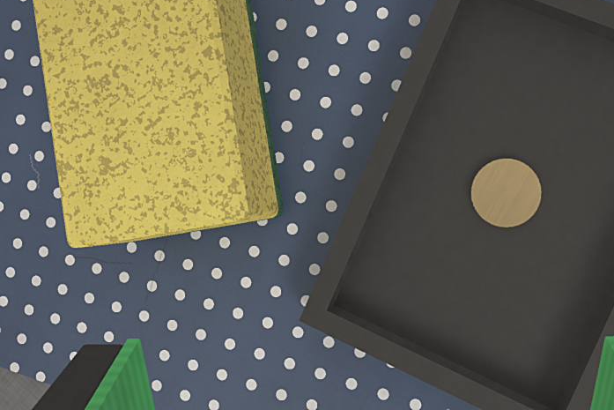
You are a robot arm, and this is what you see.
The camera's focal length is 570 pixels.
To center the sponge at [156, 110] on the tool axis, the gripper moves 7 cm left and 1 cm up.
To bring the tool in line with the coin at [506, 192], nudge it right.
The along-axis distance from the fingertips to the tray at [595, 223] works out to 11 cm.
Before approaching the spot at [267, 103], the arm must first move 4 cm left and 0 cm up.
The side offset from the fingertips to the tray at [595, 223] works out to 8 cm right.
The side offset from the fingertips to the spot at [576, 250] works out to 7 cm right.
